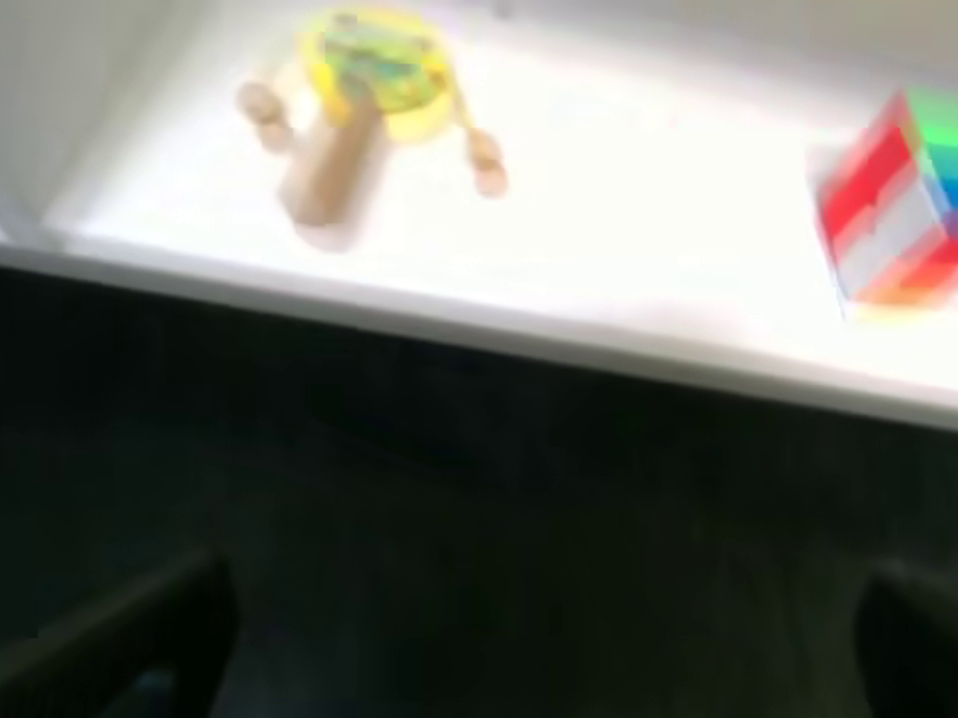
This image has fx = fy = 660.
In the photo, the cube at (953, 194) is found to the right of the gripper.
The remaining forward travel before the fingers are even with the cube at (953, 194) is 126 millimetres.
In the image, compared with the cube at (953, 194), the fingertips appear lower.
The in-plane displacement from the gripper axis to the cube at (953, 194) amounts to 120 millimetres to the right and 27 millimetres up.
